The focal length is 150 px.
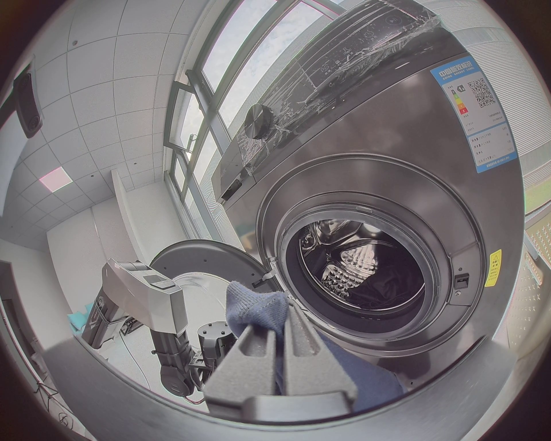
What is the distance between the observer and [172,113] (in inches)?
69.79

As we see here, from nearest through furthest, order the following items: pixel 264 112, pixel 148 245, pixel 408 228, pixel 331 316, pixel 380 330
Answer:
1. pixel 408 228
2. pixel 264 112
3. pixel 380 330
4. pixel 331 316
5. pixel 148 245

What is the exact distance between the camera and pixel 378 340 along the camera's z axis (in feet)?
0.748

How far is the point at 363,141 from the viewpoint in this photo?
141 mm

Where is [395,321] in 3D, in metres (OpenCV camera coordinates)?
(0.254, 0.215, 0.223)

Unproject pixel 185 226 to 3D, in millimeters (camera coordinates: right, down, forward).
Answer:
(-2299, 156, 3452)

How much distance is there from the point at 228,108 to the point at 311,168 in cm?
172.9

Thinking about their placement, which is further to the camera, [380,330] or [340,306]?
[340,306]

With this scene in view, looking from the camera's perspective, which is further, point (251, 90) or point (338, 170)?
point (251, 90)

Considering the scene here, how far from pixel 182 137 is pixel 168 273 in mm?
2968

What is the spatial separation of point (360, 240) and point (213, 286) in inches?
19.40

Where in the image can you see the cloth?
(252, 307)

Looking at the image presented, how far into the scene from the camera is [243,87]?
112.4 cm

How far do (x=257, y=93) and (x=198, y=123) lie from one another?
1.251 m

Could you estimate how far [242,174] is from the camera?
0.995ft

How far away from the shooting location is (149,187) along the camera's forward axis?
10.408ft

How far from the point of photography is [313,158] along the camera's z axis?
0.633 feet

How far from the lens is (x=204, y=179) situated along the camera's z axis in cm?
232.3
